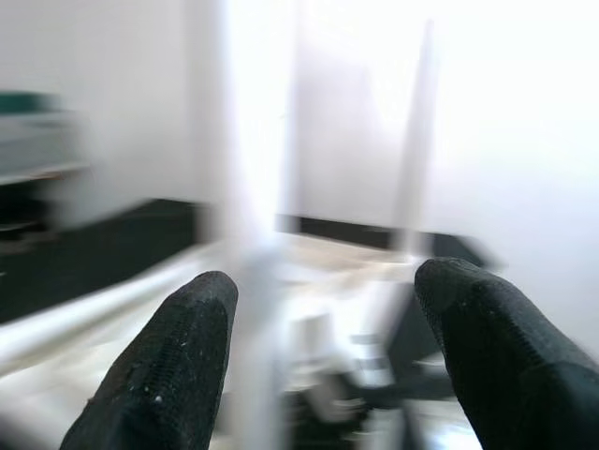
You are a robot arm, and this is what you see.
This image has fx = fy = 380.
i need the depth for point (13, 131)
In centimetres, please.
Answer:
82.5 cm
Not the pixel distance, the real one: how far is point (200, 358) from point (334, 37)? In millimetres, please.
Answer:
856 mm
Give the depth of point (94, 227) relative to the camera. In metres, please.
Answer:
0.802 m
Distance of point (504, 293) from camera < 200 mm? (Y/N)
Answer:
Y
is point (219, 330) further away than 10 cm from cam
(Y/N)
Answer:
N
